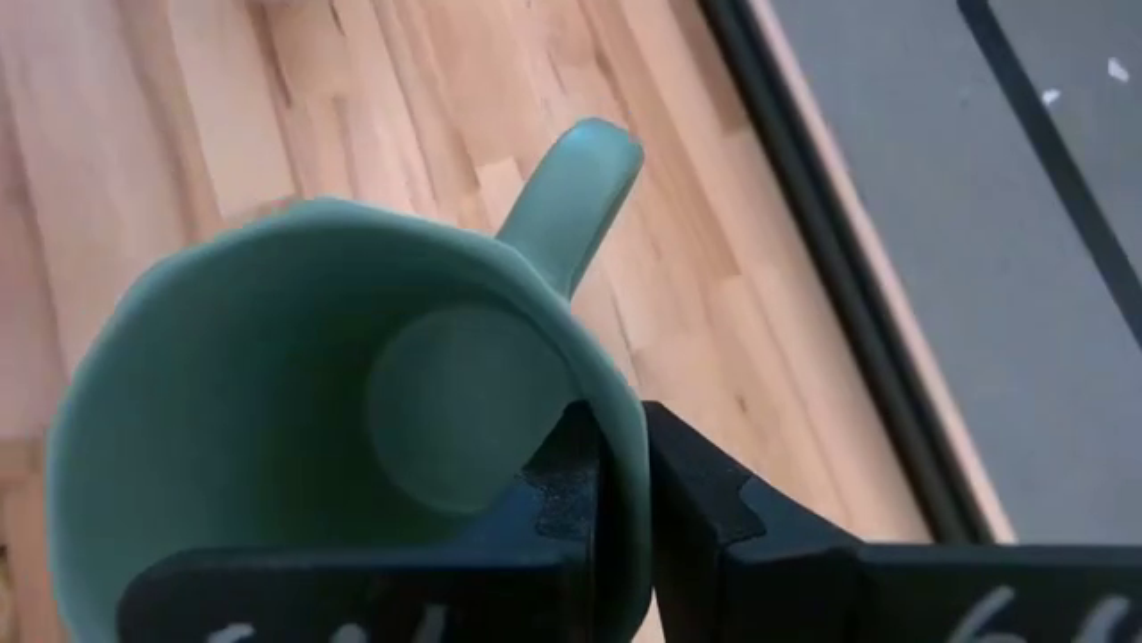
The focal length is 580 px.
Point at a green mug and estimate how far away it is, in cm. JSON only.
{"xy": [216, 449], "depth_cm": 11.3}
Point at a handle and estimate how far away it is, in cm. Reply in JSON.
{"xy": [577, 188], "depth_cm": 9.9}
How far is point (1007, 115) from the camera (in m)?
1.25
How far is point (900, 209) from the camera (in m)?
1.20
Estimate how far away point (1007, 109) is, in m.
1.25
